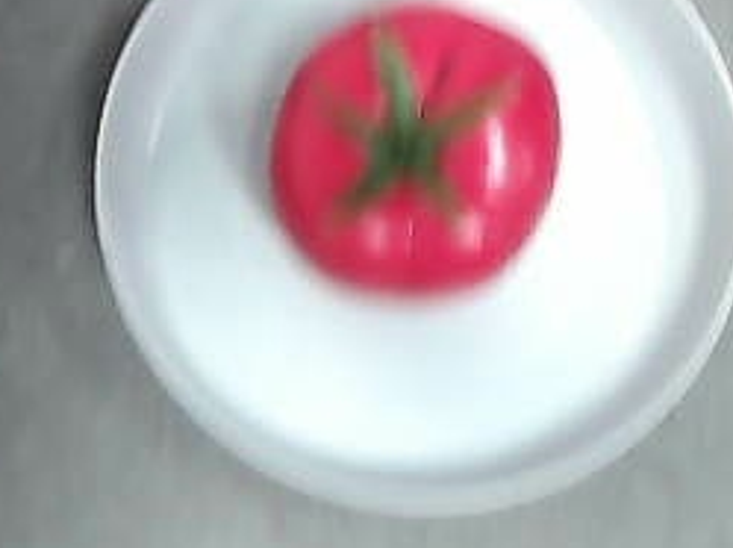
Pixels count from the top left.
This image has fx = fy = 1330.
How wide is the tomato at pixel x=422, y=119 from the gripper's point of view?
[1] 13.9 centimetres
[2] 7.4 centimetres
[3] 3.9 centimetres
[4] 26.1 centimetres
[2]

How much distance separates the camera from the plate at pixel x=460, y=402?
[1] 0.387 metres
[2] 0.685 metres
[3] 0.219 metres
[1]

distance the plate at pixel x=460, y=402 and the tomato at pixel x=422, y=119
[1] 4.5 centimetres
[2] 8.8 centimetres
[2]

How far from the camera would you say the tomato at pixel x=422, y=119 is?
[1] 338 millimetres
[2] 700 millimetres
[1]

